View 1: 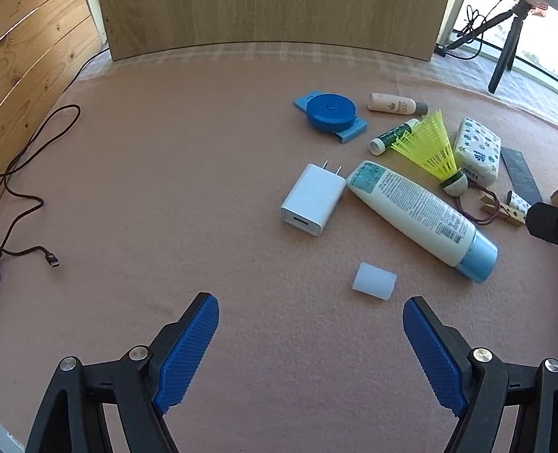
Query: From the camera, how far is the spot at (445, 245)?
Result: 7.1 inches
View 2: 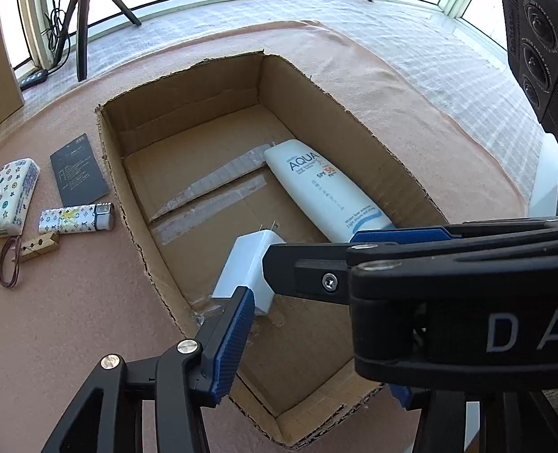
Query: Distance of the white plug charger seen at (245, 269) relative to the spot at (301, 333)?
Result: 2.3 inches
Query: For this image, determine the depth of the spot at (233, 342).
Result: 3.5 inches
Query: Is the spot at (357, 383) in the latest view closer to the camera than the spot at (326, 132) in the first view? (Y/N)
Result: Y
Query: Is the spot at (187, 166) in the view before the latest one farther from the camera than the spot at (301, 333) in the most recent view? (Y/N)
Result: Y
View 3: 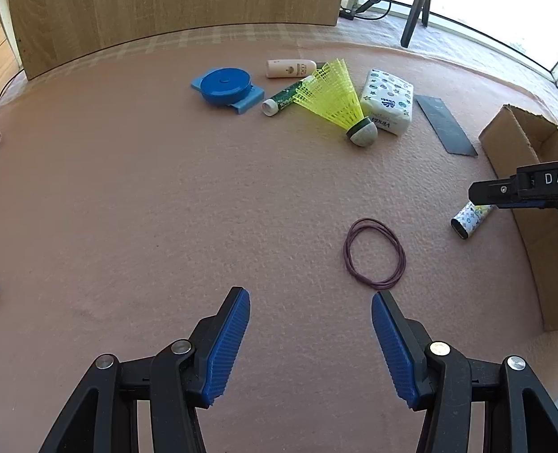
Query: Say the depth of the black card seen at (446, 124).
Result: 10.5 inches
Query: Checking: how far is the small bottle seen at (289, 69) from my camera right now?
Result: 10.2 inches
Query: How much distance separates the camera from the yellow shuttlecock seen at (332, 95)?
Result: 8.4 inches
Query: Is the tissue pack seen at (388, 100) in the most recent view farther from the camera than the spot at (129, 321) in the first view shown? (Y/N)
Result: Y
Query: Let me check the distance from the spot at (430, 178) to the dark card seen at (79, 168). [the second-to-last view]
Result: 14.5 inches
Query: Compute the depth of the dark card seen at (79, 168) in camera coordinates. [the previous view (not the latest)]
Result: 8.4 inches
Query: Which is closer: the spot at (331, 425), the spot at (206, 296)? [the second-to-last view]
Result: The spot at (331, 425)
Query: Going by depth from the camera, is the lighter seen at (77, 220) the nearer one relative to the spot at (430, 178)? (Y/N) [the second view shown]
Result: Y
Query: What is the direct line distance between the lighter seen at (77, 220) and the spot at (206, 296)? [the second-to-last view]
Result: 5.0 inches
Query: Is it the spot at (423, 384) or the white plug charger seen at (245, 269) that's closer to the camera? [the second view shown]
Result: The spot at (423, 384)
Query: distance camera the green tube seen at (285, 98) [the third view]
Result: 9.4 inches
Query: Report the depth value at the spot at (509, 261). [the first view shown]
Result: 7.7 inches
